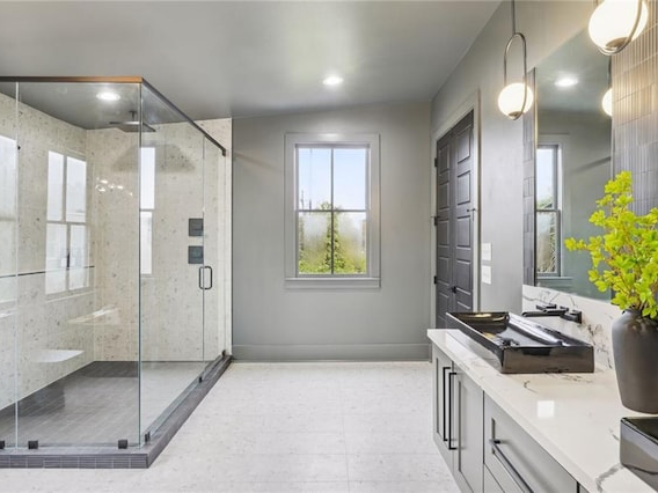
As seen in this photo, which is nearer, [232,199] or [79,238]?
[79,238]

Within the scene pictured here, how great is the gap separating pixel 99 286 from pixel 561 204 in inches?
150

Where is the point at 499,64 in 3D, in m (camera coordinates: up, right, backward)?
(1.21, 1.13, -2.60)

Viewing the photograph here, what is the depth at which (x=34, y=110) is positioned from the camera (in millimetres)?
3126

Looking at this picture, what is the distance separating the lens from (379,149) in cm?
438

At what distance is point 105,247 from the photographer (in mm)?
3585

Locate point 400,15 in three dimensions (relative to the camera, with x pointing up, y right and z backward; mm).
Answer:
(1509, 466, -2570)

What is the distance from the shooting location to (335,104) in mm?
4214

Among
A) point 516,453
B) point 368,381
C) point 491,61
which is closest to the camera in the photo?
point 516,453

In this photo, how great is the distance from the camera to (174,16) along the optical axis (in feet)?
7.90

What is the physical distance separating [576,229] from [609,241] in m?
0.69

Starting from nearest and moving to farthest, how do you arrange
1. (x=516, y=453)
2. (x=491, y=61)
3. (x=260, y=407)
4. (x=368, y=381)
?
1. (x=516, y=453)
2. (x=491, y=61)
3. (x=260, y=407)
4. (x=368, y=381)

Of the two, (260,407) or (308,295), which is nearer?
(260,407)

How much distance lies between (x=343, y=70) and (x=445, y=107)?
1111 mm

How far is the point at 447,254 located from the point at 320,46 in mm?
2153

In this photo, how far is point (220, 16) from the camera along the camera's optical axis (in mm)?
2452

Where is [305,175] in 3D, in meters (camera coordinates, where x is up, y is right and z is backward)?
(0.80, -0.27, -4.45)

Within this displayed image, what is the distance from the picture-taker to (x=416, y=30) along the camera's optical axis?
9.13 feet

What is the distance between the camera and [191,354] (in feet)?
12.7

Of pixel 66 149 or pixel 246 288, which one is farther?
pixel 246 288

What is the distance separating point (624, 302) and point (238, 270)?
3.78 meters

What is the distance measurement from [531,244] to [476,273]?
2.78ft

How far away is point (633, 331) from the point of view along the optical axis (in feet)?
3.69
